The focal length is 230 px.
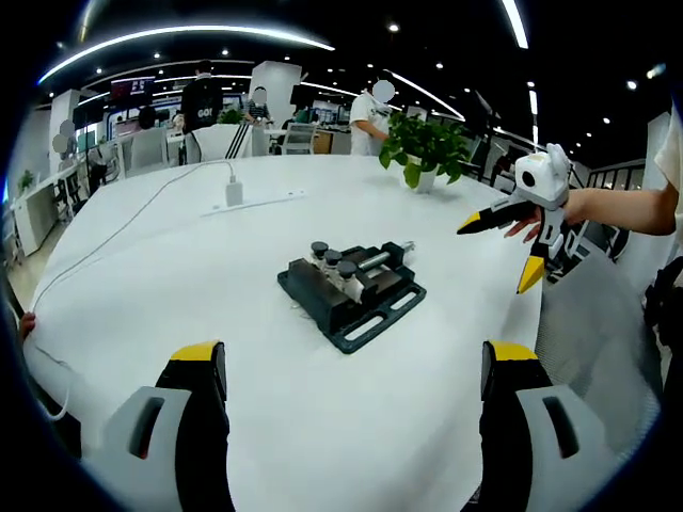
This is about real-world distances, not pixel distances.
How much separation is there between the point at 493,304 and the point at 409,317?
158mm

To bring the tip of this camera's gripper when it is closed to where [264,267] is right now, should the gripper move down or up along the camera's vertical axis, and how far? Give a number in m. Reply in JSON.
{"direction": "up", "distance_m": 0.033}

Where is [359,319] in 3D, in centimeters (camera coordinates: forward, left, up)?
(23.3, -1.0, -7.6)

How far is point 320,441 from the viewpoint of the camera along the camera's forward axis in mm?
121

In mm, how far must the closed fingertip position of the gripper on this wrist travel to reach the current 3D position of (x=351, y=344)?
94

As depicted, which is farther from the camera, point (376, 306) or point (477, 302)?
point (477, 302)

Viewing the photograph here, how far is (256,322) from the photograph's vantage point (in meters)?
0.210

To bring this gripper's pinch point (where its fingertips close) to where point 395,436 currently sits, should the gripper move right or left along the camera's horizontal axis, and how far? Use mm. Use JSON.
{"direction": "right", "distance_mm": 32}

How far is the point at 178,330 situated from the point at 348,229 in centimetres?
33.1

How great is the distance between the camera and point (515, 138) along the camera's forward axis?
422.2cm

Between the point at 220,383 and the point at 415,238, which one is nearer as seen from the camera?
the point at 220,383

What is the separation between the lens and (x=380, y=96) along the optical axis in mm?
1465

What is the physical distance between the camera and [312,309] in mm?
220

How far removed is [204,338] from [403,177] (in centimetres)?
99.5

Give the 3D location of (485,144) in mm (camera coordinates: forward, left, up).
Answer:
(1579, -1185, 915)

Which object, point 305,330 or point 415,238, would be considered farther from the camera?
point 415,238

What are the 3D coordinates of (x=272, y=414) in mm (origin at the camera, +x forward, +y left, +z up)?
(133, 60, -129)

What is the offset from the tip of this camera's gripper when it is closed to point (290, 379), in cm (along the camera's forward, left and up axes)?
(5.0, 5.4, -5.3)

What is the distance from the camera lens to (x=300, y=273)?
22.7cm

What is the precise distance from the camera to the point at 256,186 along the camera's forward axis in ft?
1.888

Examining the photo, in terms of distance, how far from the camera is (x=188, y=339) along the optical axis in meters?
0.167

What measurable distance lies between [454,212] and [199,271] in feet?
2.253

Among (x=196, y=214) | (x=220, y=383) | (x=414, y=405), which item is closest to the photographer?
(x=220, y=383)

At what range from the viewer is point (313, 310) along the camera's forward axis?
0.718ft

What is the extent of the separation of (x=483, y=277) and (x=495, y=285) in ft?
0.088

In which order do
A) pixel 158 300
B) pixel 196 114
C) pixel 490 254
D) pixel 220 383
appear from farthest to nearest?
pixel 196 114, pixel 490 254, pixel 158 300, pixel 220 383

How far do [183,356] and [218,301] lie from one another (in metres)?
0.169
